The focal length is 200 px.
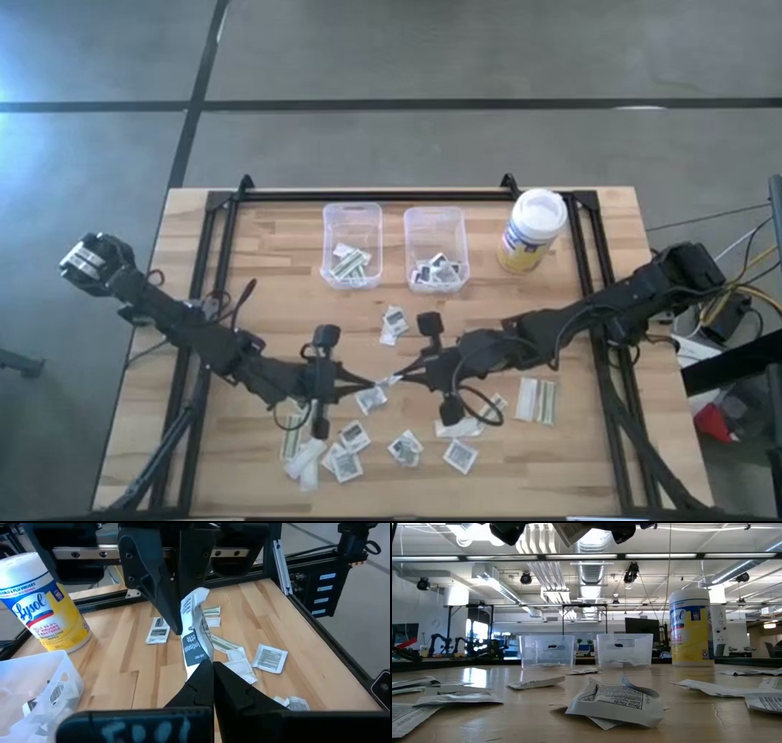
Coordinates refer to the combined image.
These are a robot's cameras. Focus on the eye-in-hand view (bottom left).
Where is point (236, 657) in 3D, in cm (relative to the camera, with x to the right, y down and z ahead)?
(7.6, 4.3, 37.3)

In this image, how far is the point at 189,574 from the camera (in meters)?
0.160

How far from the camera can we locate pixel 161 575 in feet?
0.469

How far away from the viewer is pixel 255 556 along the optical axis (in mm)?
196

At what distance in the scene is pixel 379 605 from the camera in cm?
169.2

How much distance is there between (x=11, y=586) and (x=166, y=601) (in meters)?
0.395

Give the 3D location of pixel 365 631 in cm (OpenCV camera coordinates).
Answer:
(129.2, -2.5, 149.5)

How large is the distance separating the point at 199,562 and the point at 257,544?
0.214 ft

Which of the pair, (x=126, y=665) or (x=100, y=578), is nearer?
(x=100, y=578)

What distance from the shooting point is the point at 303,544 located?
2907 millimetres

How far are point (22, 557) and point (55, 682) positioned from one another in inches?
10.32

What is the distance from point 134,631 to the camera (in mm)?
494

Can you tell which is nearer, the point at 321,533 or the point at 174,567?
the point at 174,567

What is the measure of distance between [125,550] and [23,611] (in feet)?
1.243

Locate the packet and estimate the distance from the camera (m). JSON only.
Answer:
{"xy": [195, 639], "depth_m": 0.120}

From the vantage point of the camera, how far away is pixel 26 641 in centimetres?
54.5

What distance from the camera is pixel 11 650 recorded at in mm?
504

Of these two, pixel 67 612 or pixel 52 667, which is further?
pixel 67 612
